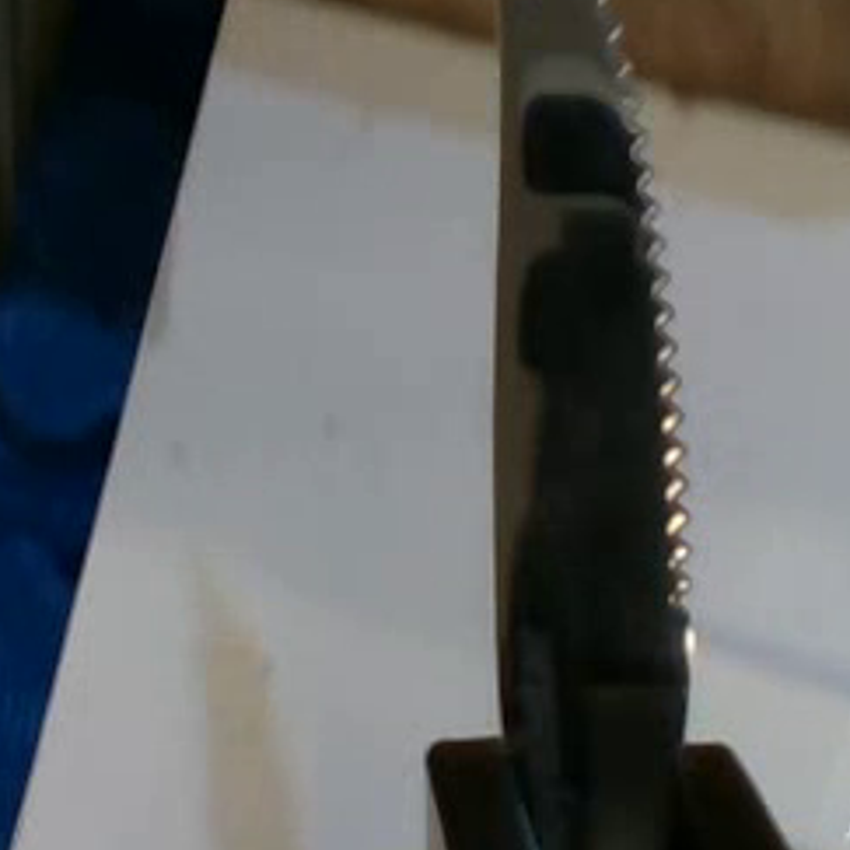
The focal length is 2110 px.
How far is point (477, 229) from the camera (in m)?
0.444
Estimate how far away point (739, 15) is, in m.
0.389
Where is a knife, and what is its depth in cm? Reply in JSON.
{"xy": [592, 522], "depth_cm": 16.0}
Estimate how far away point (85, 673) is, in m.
0.446
